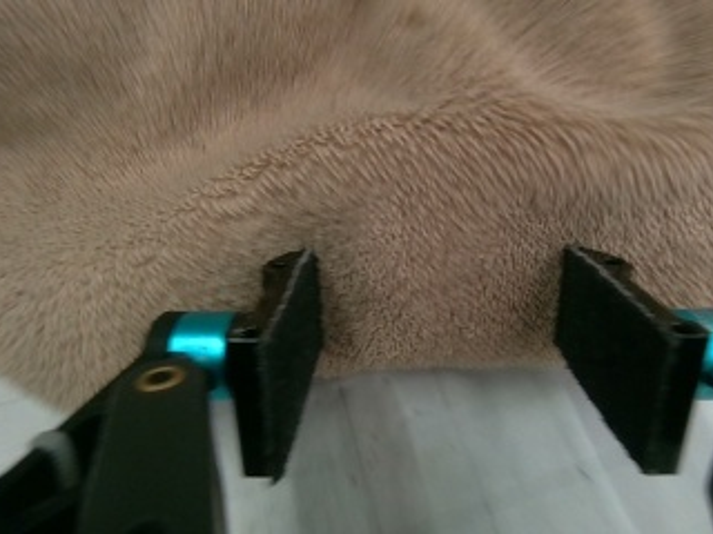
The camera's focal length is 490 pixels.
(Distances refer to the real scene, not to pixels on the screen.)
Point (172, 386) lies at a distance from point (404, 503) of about 2.5 inches.
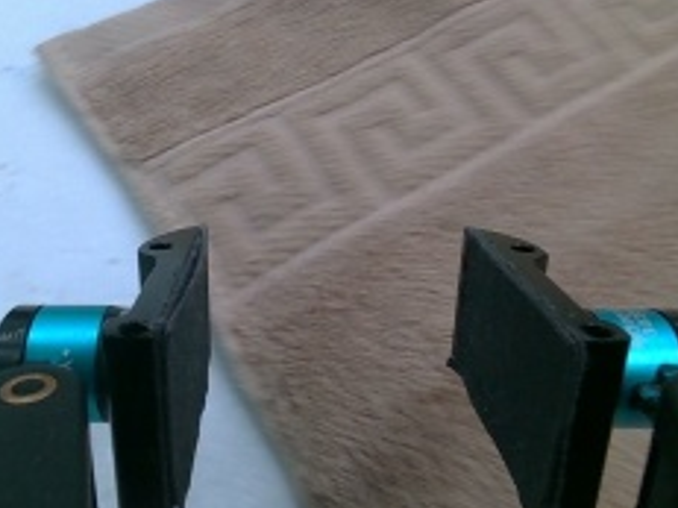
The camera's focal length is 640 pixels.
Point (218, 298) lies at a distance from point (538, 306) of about 3.3 inches.
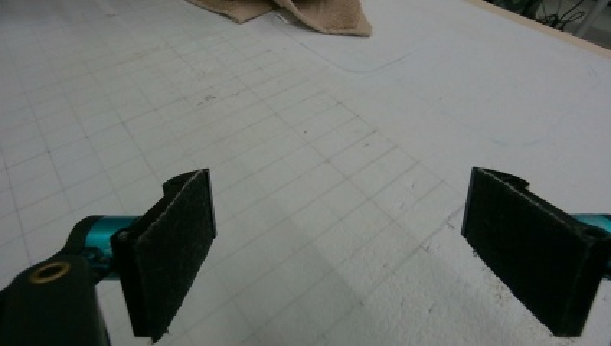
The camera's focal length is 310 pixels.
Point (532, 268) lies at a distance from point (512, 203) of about 0.6 inches.
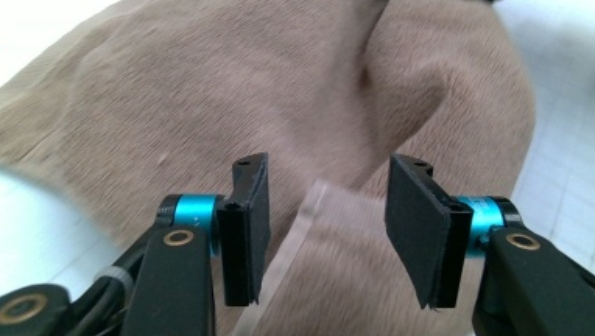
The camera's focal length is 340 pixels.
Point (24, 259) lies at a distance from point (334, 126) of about 6.7 inches.
